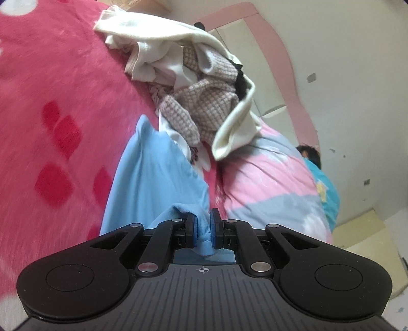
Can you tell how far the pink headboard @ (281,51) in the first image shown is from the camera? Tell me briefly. Around 988 mm.
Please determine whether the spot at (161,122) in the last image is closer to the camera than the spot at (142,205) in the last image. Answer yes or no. No.
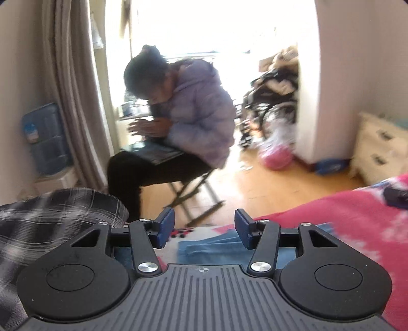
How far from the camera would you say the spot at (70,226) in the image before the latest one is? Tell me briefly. Depth: 160 mm.
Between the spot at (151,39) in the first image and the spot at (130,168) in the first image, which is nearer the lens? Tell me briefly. The spot at (130,168) in the first image is closer to the camera.
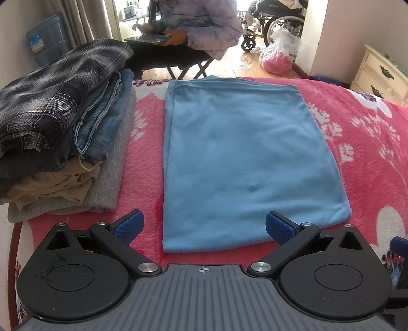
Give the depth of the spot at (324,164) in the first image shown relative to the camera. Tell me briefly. Estimated at 1397 mm.
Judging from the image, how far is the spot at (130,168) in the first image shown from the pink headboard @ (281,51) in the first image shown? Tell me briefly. Somewhere around 1196 mm.
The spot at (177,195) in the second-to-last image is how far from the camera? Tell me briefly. 1046 mm.
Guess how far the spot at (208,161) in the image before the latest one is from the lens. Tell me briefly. Around 835 mm.
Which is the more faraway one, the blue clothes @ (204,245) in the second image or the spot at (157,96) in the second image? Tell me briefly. That's the spot at (157,96) in the second image.
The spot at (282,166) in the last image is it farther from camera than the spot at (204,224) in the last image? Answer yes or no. Yes.
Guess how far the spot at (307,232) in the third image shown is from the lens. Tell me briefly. I'd estimate 79 mm.
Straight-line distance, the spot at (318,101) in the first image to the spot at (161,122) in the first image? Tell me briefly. It's about 1244 mm.
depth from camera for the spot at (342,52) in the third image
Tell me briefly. Estimated at 995 mm.
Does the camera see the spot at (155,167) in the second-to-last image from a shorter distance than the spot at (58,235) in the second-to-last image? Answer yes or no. No.
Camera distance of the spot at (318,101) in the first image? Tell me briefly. 1152 mm, roughly.
